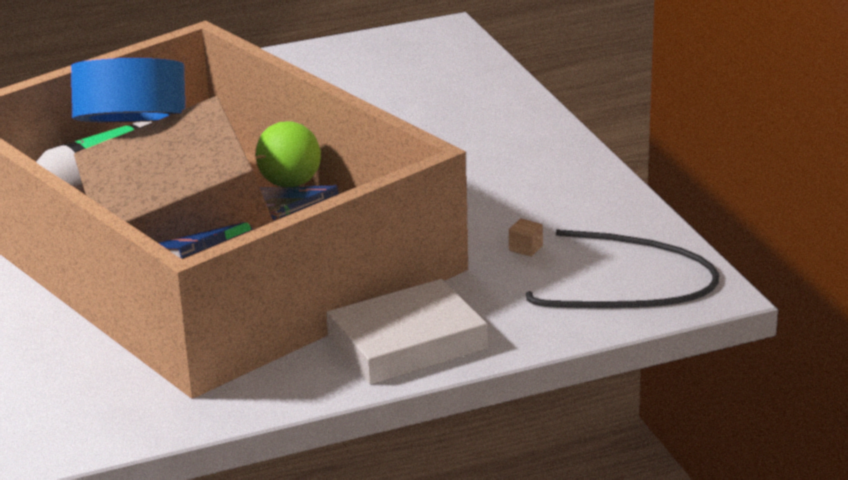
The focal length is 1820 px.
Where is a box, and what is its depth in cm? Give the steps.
Position in the image: (407, 331)
Edge pixels: (340, 350), (474, 312)
Span in pixels = √((474 - 340)² + (350 - 312)²) = 139 px
Actual span ≈ 11.7 cm
Distance = focal length · actual span / span in pixels = 1820 · 11.7 / 139 = 153.2 cm
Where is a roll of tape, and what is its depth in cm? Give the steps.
Position in the image: (127, 89)
Edge pixels: (72, 90), (184, 90)
Span in pixels = 184 - 72 = 112 px
Actual span ≈ 10.1 cm
Distance = focal length · actual span / span in pixels = 1820 · 10.1 / 112 = 164.1 cm
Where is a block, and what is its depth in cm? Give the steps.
Position in the image: (525, 237)
Edge pixels: (526, 220), (526, 255)
Span in pixels = 255 - 220 = 35 px
Actual span ≈ 3.2 cm
Distance = focal length · actual span / span in pixels = 1820 · 3.2 / 35 = 166.4 cm
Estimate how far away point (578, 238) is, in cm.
168.9
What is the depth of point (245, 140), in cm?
184.7
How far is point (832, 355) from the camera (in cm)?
202.1
